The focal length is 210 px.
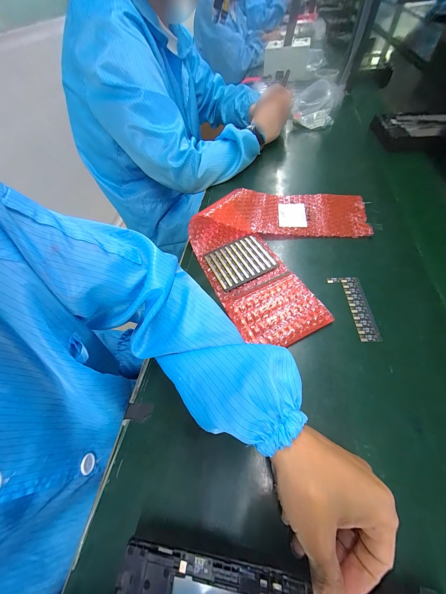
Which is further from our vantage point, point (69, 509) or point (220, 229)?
point (220, 229)

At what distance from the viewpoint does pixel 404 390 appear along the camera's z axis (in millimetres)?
234

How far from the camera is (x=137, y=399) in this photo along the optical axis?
25.9cm

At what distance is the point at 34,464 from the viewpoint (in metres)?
0.189

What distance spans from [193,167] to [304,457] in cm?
49.2

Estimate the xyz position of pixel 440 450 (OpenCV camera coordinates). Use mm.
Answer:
(210, 147, 204)

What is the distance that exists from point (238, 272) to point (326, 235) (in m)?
0.169

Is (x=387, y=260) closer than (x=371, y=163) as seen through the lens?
Yes

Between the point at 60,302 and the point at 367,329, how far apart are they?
342mm

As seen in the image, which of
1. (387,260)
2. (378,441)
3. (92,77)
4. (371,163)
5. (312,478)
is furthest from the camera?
(371,163)

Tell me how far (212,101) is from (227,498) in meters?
0.896

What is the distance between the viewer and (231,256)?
352 millimetres

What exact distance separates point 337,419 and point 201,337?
17.2cm

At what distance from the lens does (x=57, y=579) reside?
20.6cm

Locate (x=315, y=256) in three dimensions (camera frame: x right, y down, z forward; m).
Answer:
(0.151, -0.067, 0.334)

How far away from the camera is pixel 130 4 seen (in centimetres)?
34.5

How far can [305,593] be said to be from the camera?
6.13 inches

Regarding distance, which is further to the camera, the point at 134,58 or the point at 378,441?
the point at 134,58

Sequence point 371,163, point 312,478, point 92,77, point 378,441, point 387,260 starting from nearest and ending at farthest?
point 312,478
point 378,441
point 387,260
point 92,77
point 371,163

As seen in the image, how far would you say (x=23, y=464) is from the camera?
181 millimetres

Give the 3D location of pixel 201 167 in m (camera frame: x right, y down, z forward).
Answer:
(-0.046, -0.281, 0.436)

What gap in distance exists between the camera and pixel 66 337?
204 mm

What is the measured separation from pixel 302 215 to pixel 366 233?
0.110m
